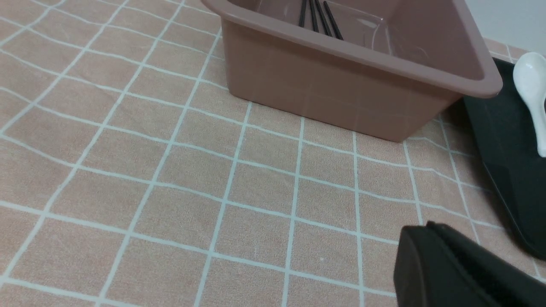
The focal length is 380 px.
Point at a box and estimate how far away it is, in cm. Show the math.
Location: (341, 85)
Edge pixels: (226, 70), (497, 70)
Size in pixels = 497 − 226 = 271 px
Real size ≈ 20.2 cm
Distance = focal length × real size / size in pixels = 380 × 20.2 / 271 = 28.3 cm
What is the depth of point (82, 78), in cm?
29.1
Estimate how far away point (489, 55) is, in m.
0.302
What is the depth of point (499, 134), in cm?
38.4
